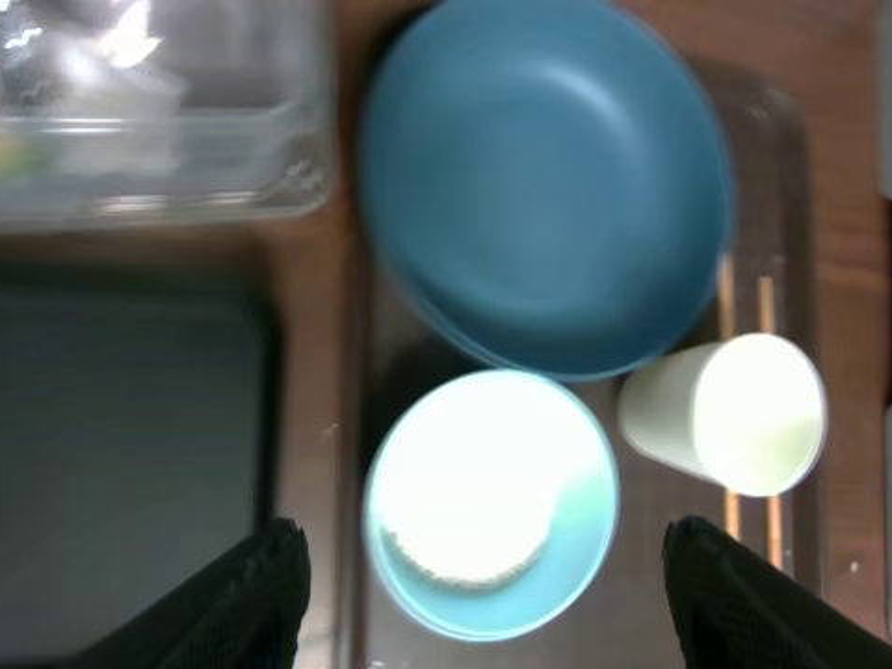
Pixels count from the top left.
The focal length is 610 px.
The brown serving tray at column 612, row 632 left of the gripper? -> no
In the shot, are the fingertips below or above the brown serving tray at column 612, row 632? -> above
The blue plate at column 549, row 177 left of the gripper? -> no
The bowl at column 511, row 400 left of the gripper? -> no
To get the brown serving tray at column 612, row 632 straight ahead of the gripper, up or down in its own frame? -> down
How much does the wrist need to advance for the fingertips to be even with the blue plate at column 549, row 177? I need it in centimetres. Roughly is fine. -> 28 cm
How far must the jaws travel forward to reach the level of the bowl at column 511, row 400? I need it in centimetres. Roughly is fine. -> 18 cm
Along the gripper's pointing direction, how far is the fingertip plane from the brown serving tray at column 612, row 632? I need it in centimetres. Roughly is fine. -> 16 cm
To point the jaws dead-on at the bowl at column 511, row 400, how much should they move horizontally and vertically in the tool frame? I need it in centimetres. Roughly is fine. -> right: 1 cm, then down: 9 cm
